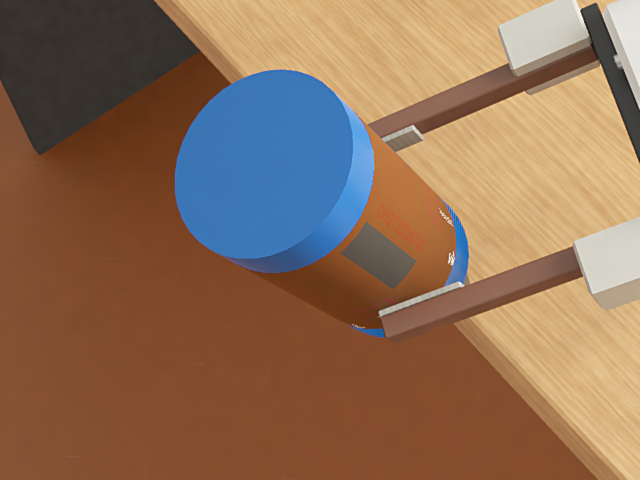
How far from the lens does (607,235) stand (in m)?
0.321

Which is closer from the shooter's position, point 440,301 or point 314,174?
point 314,174

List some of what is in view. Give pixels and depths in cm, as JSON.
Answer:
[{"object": "bottle", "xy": [314, 200], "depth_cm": 29.2}]

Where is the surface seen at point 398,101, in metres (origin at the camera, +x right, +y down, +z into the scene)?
(0.047, -0.082, 0.635)

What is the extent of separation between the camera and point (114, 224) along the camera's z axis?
1.623 m

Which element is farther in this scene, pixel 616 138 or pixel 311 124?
pixel 616 138

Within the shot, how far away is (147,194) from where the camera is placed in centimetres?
164.5

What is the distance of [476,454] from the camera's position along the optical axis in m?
1.473

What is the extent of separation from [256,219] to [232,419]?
1.228 meters

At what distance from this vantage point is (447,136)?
624 millimetres

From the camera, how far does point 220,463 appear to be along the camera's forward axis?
146.8 cm

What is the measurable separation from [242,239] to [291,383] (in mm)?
1236

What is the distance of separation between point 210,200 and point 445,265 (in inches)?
3.70

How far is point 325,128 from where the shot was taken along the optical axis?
29.7 centimetres

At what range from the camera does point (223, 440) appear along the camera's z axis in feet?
4.861

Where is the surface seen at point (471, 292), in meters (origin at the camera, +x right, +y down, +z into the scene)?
(0.048, 0.017, 0.340)

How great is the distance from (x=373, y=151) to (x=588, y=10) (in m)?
0.097

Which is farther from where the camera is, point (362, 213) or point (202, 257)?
point (202, 257)
